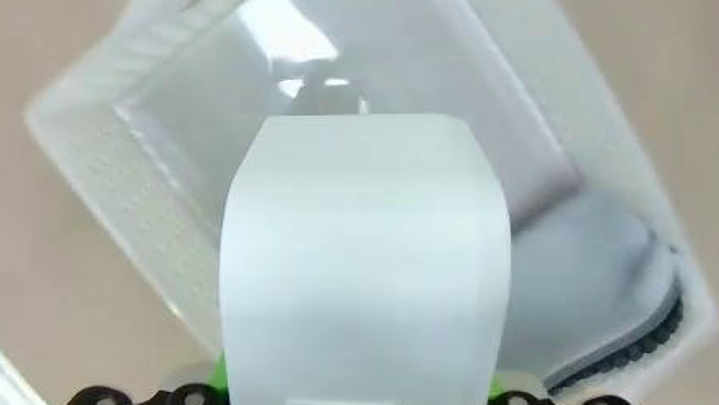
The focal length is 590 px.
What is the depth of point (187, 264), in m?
0.277
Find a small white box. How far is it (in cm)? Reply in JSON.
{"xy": [366, 270], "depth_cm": 8.3}
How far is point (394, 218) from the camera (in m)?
0.086
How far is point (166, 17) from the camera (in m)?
0.250
